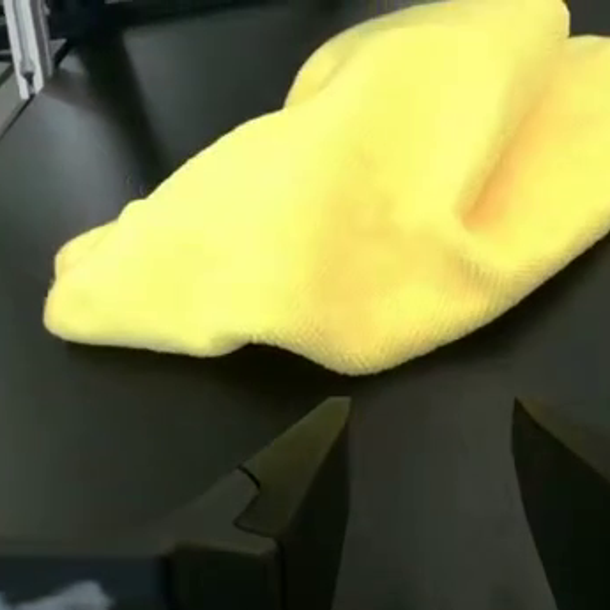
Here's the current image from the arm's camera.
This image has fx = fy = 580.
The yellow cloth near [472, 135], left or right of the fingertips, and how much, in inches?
right: 0.9
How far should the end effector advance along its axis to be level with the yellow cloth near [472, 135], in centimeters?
11.8
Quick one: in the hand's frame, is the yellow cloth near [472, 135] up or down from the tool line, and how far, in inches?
up: 1.8
